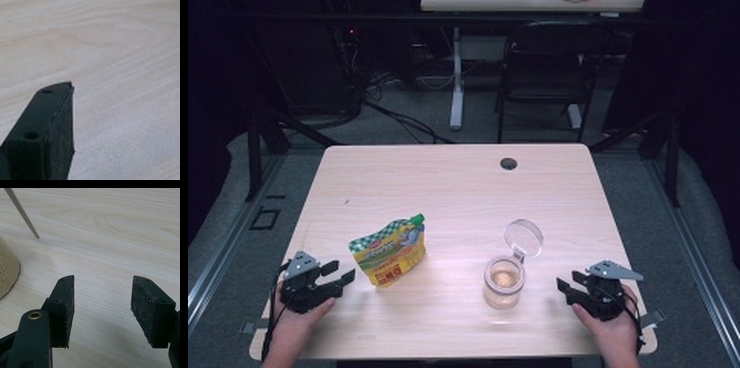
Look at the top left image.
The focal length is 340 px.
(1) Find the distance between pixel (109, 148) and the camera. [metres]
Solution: The camera is 0.146 metres from pixel (109, 148).
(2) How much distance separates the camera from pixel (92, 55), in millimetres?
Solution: It's roughly 181 millimetres from the lens.
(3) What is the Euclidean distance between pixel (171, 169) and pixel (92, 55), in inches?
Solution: Approximately 2.9 inches.
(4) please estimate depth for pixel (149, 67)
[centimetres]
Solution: 17.6 centimetres.
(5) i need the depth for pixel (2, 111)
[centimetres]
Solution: 15.7 centimetres, roughly.
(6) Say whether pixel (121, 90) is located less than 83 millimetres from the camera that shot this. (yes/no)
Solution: No
